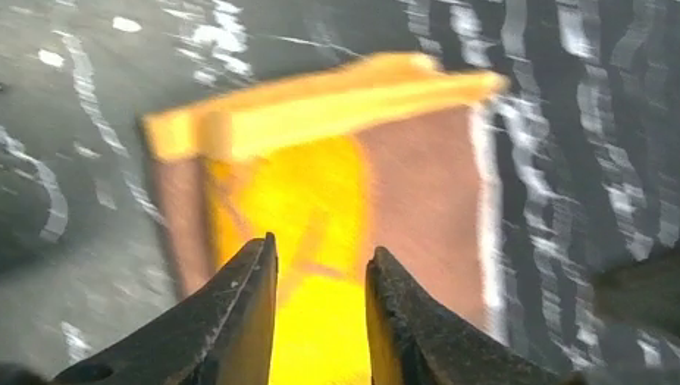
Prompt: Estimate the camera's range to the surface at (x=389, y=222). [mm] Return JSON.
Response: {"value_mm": 253}

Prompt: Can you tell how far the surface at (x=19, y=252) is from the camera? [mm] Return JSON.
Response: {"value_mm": 200}

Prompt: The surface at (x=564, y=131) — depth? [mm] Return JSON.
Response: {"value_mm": 332}

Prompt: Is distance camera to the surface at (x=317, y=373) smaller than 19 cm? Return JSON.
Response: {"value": false}

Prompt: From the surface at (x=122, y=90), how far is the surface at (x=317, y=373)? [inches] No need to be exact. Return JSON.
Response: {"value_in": 5}

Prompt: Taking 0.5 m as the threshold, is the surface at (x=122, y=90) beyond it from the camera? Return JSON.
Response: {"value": false}

